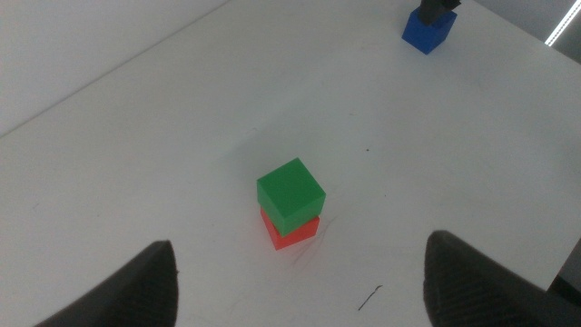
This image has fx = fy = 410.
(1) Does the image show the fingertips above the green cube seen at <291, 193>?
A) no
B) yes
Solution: A
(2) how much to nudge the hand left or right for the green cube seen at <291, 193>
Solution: Left: 0.002 m.
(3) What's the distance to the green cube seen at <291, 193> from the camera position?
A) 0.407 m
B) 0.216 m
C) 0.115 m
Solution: A
